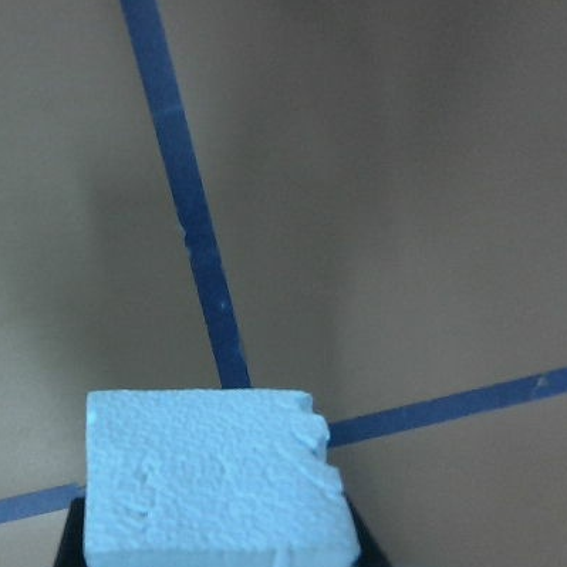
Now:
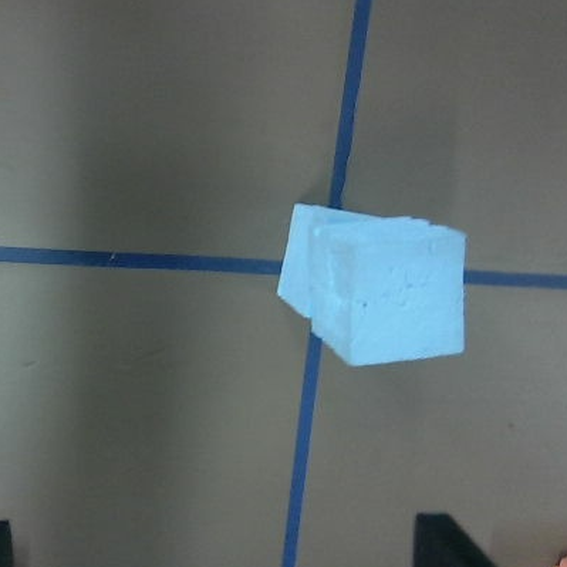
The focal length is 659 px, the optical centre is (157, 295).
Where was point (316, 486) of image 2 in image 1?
out of view
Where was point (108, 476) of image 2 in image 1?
out of view
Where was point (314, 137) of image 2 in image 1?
out of view
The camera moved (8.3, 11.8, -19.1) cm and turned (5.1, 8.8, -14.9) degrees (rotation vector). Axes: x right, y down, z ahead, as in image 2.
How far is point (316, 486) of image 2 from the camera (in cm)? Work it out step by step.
Same point in image 1: out of view, so can't triangulate
Estimated depth ≈ 48.9 cm
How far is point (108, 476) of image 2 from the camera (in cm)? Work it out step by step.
Same point in image 1: out of view, so can't triangulate
Estimated depth ≈ 47.1 cm
